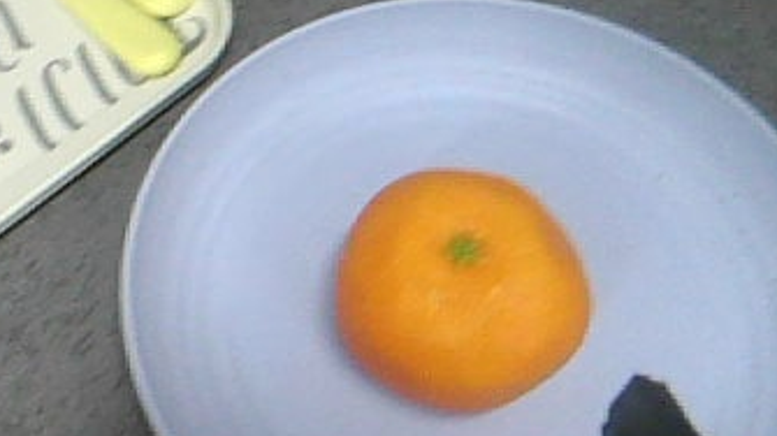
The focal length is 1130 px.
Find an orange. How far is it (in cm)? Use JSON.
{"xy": [460, 286], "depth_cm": 31.3}
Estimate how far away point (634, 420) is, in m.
0.10
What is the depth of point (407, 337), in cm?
31.7
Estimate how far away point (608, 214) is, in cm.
38.4
